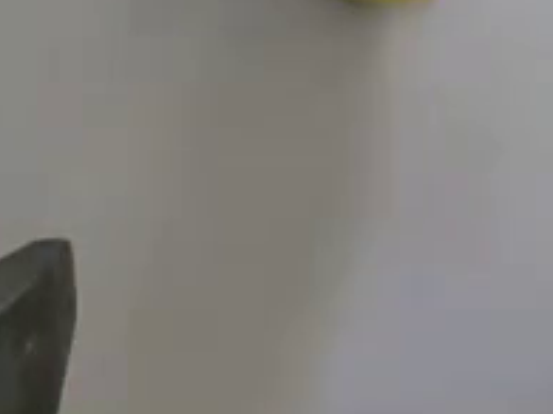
From the camera, how far is the spot at (168, 233)? Use centimeters. Number only.
Answer:
27.0
What distance separates the spot at (154, 228) from the camera? Use centimeters. Number only.
Answer:
27.0
In this picture, how far from the camera is the spot at (216, 18)? Use centimeters. Number only.
Answer:
27.4
Is it more than 13 centimetres from the camera to the spot at (526, 58)?
Answer:
Yes.
How far into the scene is the spot at (449, 4), counting from the camera? Use centimeters. Number only.
Answer:
27.8
